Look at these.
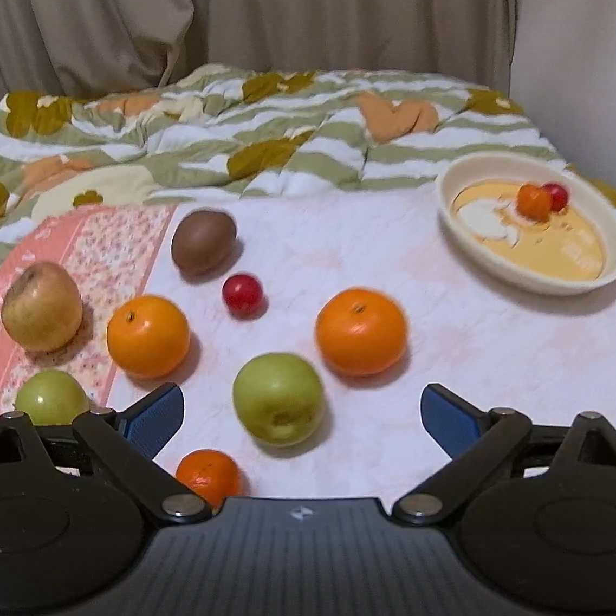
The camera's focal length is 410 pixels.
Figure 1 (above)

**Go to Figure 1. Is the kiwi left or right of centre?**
left

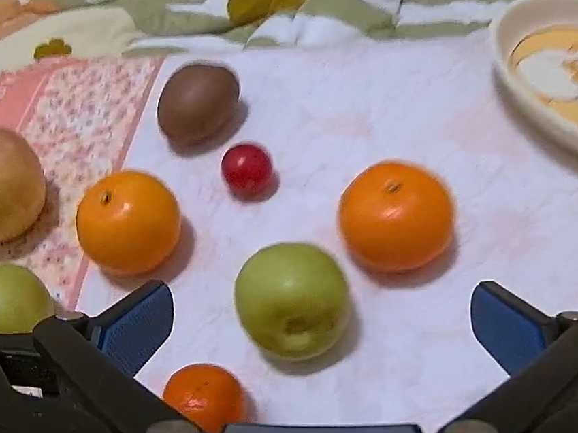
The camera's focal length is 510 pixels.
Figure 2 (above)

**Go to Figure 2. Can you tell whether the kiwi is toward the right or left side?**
left

